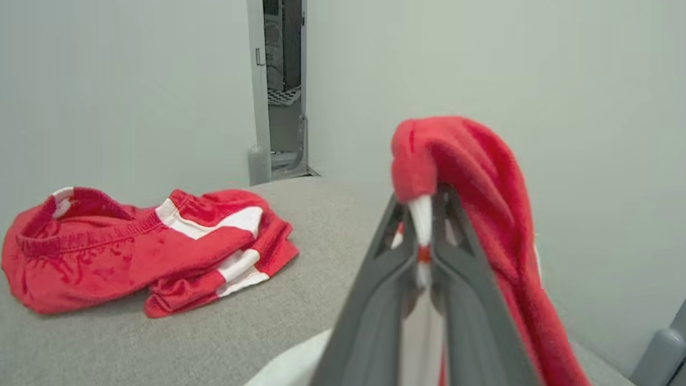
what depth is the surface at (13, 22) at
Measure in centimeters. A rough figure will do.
Roughly 63 centimeters.
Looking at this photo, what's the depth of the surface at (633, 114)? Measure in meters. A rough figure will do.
It's roughly 0.47 meters from the lens.
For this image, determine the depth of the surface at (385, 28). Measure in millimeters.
796 millimeters, roughly.
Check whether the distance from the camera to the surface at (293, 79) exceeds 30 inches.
Yes
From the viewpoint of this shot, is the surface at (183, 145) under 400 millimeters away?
No
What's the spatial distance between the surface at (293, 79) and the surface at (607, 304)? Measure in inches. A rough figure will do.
It's about 35 inches.
